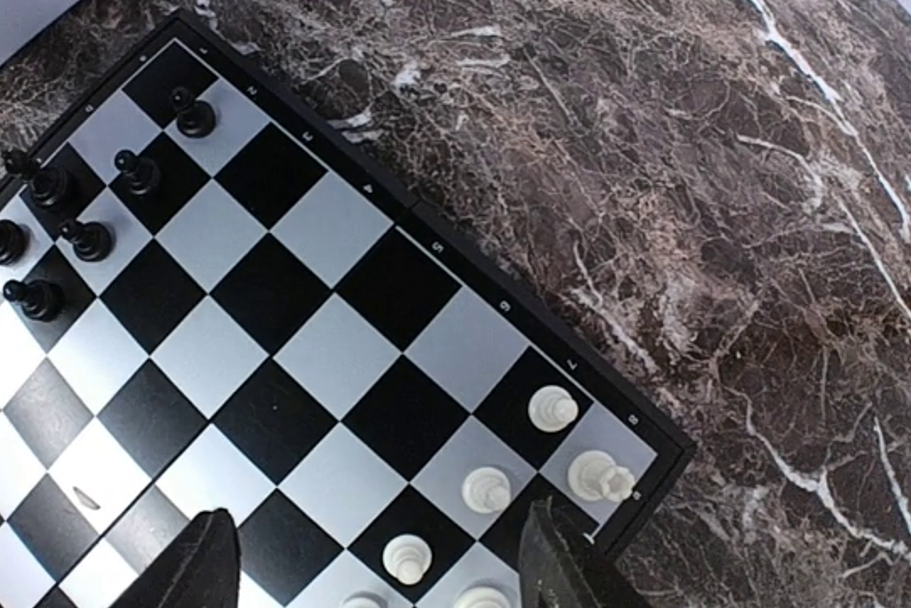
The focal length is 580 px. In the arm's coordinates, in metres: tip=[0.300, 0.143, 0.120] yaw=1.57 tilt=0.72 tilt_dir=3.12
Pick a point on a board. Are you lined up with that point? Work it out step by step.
Board: at (289, 352)
Where the gripper would land if lowered vertically: (376, 480)
Offset right in the picture ≈ -0.030 m
Offset up in the picture ≈ 0.044 m
Picture right, in the arm's axes = (cos(yaw), sin(yaw)) = (cos(1.57), sin(1.57)) = (0.001, 1.000)
Picture up, in the arm's axes = (-sin(yaw), cos(yaw)) = (-1.000, 0.001)
Move = offset right × picture right + offset up × picture up = -0.030 × (0.001, 1.000) + 0.044 × (-1.000, 0.001) = (-0.044, -0.030) m
New position = tip + move = (0.300, 0.143) + (-0.044, -0.030) = (0.256, 0.113) m
Length of the move = √((-0.044)² + (-0.030)²) = 0.053 m
Lined up (within 0.02 m)? 0.053 ≥ 0.02, so no
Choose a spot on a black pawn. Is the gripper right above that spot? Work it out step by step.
Black pawn: at (0, 237)
Where the gripper would land if lowered vertically: (376, 480)
Offset right in the picture ≈ -0.149 m
Offset up in the picture ≈ 0.084 m
Picture right, in the arm's axes = (cos(yaw), sin(yaw)) = (cos(1.57), sin(1.57)) = (0.001, 1.000)
Picture up, in the arm's axes = (-sin(yaw), cos(yaw)) = (-1.000, 0.001)
Move = offset right × picture right + offset up × picture up = -0.149 × (0.001, 1.000) + 0.084 × (-1.000, 0.001) = (-0.084, -0.149) m
New position = tip + move = (0.300, 0.143) + (-0.084, -0.149) = (0.216, -0.006) m
Length of the move = √((-0.084)² + (-0.149)²) = 0.171 m
Lined up (within 0.02 m)? 0.171 ≥ 0.02, so no
